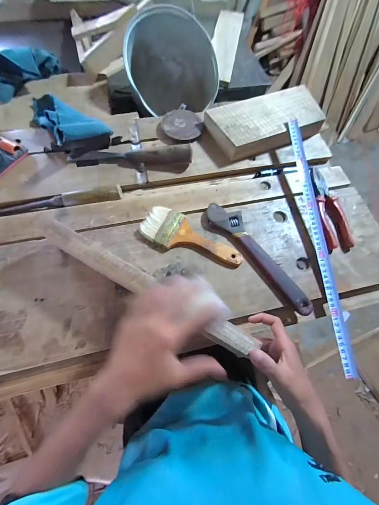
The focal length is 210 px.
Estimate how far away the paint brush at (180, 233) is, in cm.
38.4
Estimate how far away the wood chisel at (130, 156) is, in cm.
43.8
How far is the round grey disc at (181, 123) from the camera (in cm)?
48.7
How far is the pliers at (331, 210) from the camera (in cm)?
42.3
